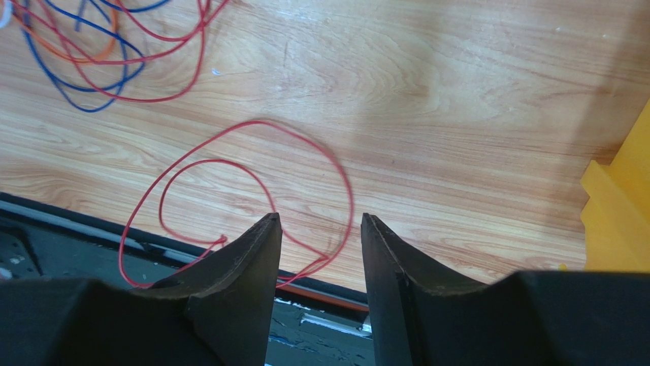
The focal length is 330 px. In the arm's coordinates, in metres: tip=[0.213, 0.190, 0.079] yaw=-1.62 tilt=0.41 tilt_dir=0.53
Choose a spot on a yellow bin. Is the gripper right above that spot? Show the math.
Yellow bin: at (615, 216)
Spot straight below the gripper: (345, 154)
Gap right in the image ≈ 0.129 m
Gap up in the image ≈ 0.000 m
Image right, in the arm's axes = (cos(yaw), sin(yaw)) = (cos(-1.62), sin(-1.62)) = (-0.049, -0.999)
Image up, in the arm's axes = (-sin(yaw), cos(yaw)) = (0.999, -0.049)
Move = gap right × image right + gap up × image up = 0.129 × (-0.049, -0.999) + 0.000 × (0.999, -0.049) = (-0.006, -0.129) m
New position = tip + move = (0.213, 0.190) + (-0.006, -0.129) = (0.207, 0.061) m
Distance to move = √((-0.006)² + (-0.129)²) = 0.129 m
Lined up (within 0.02 m)? 0.129 ≥ 0.02, so no
